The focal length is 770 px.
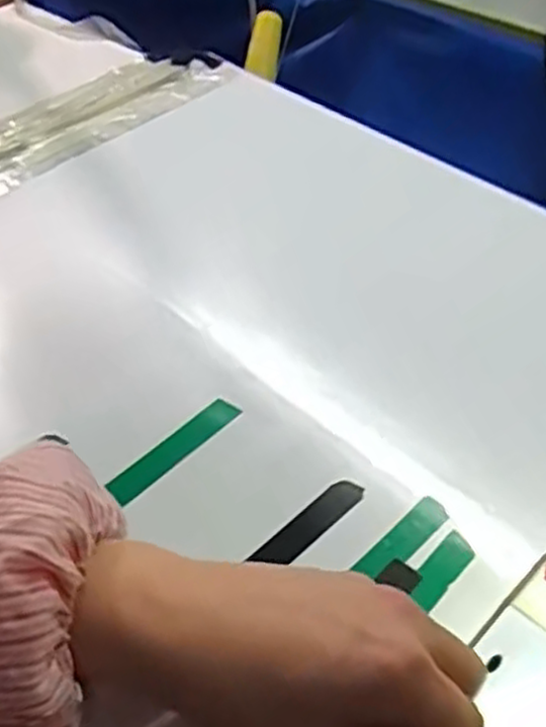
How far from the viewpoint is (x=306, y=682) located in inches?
8.89

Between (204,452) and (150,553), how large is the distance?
166 mm

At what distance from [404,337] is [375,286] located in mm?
66

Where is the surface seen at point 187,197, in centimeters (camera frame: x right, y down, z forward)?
(-7.4, -14.1, 67.0)

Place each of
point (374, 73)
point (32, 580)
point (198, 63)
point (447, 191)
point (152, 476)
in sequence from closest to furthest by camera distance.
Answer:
point (32, 580) → point (152, 476) → point (447, 191) → point (198, 63) → point (374, 73)

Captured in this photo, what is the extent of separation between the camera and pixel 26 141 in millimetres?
642

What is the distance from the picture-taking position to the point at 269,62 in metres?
0.948

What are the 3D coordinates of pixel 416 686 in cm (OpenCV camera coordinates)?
(4.4, 10.0, 23.2)

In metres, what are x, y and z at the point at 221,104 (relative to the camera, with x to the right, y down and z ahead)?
(-0.046, -0.223, 0.693)

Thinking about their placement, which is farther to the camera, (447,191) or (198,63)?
(198,63)

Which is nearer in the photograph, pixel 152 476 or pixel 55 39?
pixel 152 476

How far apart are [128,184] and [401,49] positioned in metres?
0.401

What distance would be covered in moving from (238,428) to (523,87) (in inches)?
22.62

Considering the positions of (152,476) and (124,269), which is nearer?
(152,476)

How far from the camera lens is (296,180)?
2.209ft

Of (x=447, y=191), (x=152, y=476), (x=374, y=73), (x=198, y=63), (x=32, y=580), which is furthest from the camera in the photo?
(x=374, y=73)

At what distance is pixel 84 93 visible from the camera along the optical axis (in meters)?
0.707

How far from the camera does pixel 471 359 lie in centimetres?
75.9

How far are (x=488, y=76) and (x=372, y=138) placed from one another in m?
0.266

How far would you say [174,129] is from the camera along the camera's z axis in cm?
67.8

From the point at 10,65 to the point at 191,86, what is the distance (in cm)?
17.4

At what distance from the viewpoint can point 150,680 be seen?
22.9 centimetres

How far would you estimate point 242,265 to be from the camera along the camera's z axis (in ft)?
2.267
